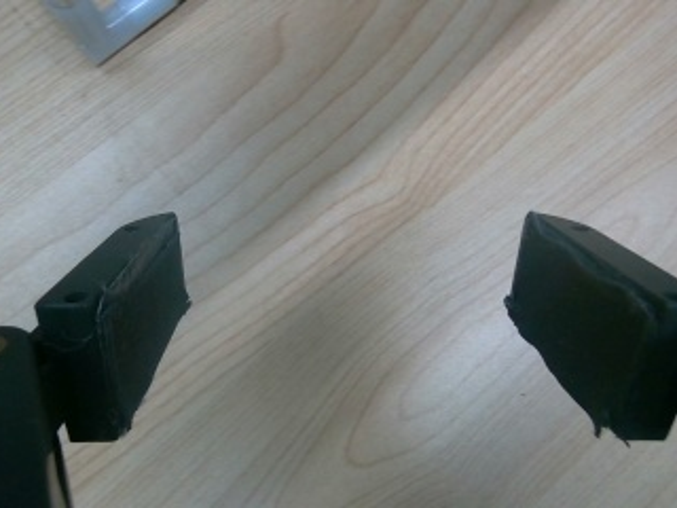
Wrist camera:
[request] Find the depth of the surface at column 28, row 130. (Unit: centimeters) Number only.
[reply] 14.8
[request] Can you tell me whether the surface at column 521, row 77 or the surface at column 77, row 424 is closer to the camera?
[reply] surface at column 77, row 424
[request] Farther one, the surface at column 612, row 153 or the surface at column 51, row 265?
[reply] surface at column 612, row 153
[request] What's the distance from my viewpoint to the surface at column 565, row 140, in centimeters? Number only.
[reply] 16.3
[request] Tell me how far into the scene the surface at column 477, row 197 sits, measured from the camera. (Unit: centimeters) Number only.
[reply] 15.7
